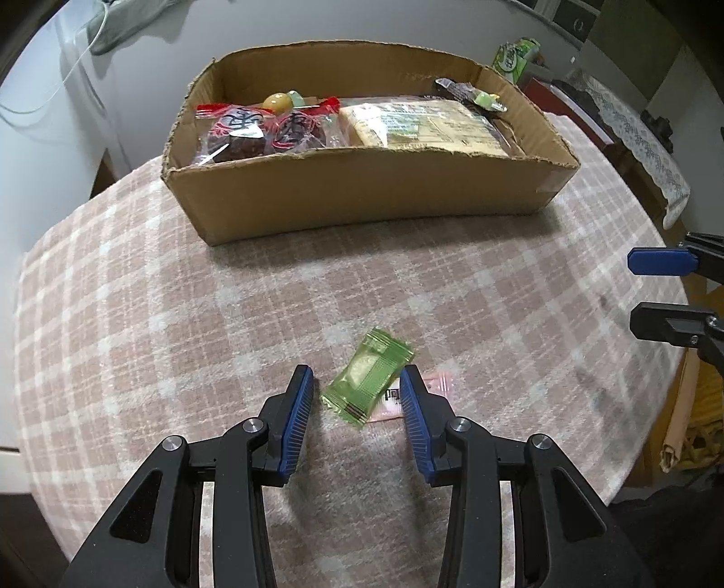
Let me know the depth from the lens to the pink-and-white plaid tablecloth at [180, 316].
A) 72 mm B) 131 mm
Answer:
B)
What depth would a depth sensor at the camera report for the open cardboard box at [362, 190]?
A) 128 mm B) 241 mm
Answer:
A)
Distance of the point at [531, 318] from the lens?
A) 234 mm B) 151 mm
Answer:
B)
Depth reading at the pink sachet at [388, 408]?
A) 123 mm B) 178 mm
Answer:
A)
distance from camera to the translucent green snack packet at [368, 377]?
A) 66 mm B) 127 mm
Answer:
B)
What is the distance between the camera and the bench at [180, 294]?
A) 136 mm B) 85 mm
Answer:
A)
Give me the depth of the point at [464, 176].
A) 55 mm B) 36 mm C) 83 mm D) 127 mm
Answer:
D)
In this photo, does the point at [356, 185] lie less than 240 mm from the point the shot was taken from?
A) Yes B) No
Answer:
A)
